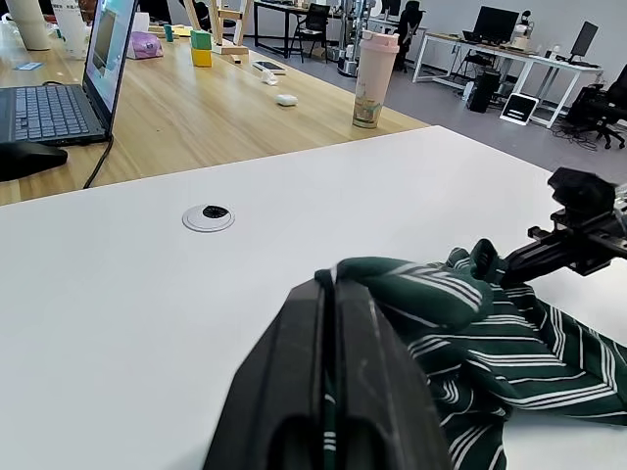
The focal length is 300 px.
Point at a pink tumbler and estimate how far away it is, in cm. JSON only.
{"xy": [377, 79], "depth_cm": 65.2}
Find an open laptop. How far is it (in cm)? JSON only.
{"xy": [59, 93], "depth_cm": 58.1}
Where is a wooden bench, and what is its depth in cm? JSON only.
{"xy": [226, 114], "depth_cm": 63.8}
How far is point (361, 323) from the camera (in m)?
0.069
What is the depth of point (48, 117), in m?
0.498
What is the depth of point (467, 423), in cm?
21.6
